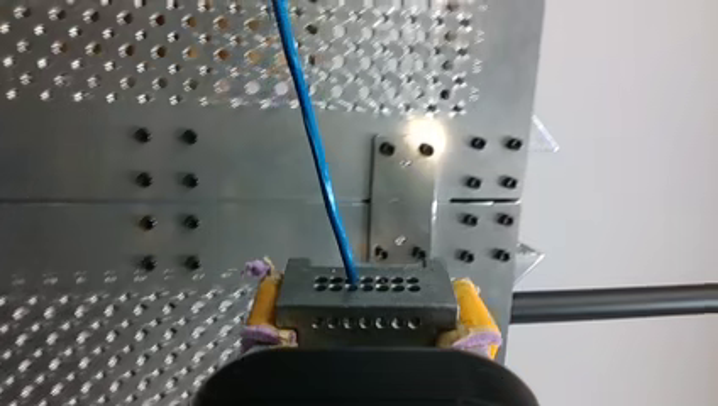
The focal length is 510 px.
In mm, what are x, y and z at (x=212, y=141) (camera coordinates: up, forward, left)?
(53, 356, 104)

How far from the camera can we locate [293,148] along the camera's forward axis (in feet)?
1.205

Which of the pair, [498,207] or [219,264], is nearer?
[219,264]

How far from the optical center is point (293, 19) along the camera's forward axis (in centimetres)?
34.8

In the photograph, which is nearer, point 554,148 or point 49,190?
point 49,190

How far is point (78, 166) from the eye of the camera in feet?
1.132

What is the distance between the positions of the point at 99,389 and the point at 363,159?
261 millimetres

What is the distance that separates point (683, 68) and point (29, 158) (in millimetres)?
507

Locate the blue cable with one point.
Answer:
(317,153)

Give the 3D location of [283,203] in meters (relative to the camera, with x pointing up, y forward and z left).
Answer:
(0.010, 0.375, 0.057)

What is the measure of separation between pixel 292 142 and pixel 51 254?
0.183 m

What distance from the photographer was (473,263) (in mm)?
412

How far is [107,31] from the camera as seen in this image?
0.330 metres

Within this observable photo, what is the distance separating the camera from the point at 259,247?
1.244 ft

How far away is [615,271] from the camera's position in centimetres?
47.8

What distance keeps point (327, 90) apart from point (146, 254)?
175 mm

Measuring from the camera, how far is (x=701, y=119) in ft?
1.463
